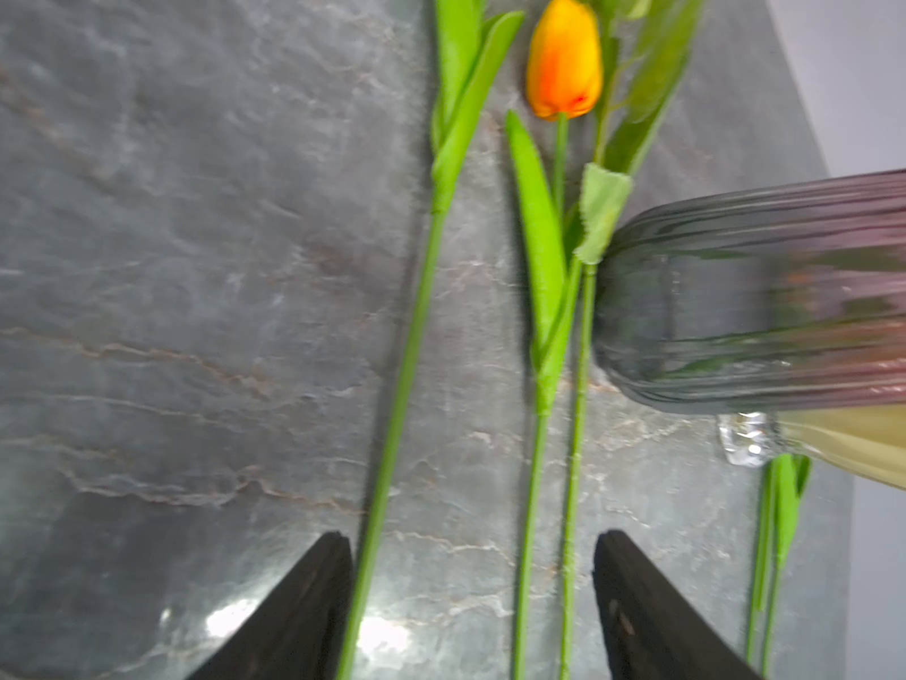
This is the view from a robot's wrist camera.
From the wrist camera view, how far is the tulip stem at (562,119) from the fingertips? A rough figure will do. Roughly 16 centimetres.
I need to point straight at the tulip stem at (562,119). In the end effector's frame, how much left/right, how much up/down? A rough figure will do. You'd move 4 centimetres to the right and 9 centimetres up.
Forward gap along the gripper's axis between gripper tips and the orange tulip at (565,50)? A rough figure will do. 13 centimetres or so.
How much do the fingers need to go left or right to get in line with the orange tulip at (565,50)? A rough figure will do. My estimate is 4 centimetres to the right.
